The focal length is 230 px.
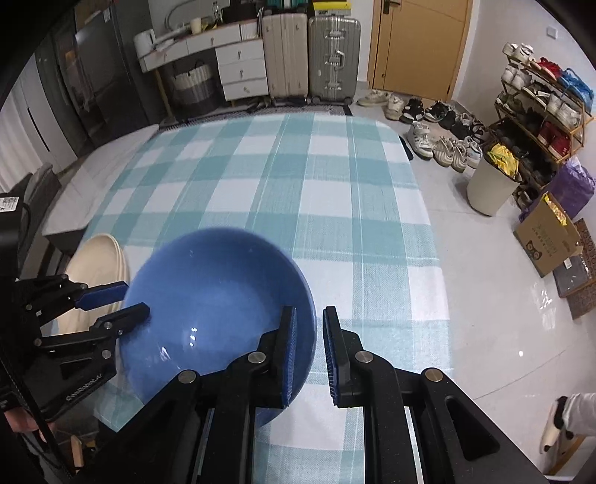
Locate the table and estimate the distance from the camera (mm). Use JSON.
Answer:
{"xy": [298, 186], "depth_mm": 355}

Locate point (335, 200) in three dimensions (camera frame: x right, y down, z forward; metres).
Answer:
(0.041, -0.088, 0.339)

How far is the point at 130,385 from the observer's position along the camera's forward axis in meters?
0.110

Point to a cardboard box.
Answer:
(548, 238)

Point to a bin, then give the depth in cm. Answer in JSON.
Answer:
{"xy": [488, 186], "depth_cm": 77.3}

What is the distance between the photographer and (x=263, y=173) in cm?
37.4

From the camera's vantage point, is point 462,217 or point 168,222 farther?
point 462,217

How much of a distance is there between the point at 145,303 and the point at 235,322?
0.092 meters

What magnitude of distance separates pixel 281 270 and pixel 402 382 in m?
0.133

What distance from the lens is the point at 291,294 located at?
0.589 ft

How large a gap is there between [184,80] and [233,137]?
1.473 metres

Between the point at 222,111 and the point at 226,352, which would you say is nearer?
the point at 226,352

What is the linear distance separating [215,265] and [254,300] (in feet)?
0.167

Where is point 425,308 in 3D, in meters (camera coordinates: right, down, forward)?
(0.144, 0.062, 0.251)

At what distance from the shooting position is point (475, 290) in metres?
0.723

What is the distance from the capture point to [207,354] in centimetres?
19.5

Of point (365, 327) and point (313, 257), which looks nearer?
point (365, 327)

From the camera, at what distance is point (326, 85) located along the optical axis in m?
1.293

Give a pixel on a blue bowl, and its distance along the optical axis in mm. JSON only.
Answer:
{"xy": [220, 298], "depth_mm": 215}

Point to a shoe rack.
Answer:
[540, 104]

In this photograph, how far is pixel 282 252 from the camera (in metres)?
0.177

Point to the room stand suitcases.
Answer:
(323, 57)

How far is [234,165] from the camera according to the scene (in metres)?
0.391
